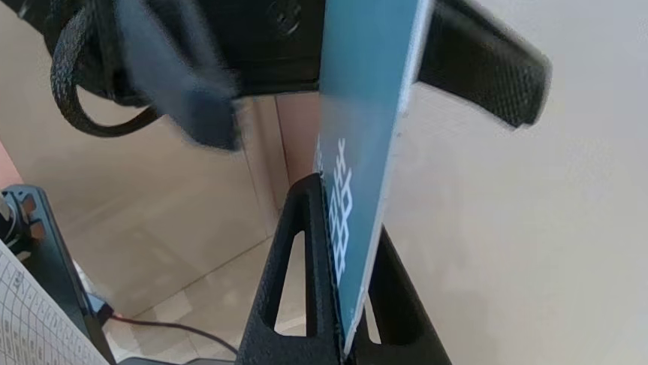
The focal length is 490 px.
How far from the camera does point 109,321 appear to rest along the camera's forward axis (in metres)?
1.026

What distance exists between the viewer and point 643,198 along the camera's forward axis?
1.048ft

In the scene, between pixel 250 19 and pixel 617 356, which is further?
pixel 617 356

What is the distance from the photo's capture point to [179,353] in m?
0.971

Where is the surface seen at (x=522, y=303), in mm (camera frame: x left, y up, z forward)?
(-193, -119, 485)

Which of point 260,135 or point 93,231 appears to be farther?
point 260,135

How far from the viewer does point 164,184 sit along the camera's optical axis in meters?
0.878

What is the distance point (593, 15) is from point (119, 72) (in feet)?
0.830

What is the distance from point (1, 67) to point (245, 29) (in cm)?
60.2

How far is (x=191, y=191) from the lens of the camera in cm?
92.7

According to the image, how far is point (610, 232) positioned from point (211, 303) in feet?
2.801

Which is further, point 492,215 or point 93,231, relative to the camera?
point 93,231

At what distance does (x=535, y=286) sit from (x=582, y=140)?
0.175m

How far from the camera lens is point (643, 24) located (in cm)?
26.8

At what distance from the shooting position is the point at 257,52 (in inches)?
6.73

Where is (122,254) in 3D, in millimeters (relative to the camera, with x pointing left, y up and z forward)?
(392, -139, 904)

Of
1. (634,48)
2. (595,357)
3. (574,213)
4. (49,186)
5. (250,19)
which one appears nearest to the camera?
(250,19)

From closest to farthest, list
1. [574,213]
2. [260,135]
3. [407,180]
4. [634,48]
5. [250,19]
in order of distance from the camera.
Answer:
[250,19] → [634,48] → [574,213] → [407,180] → [260,135]

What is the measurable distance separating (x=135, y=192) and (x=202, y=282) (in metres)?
0.319

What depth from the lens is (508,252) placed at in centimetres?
46.0

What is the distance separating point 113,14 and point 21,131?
2.051ft

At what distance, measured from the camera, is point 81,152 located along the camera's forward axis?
2.430 feet

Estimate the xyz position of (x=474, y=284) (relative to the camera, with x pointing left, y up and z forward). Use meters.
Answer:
(-0.161, -0.111, 0.536)
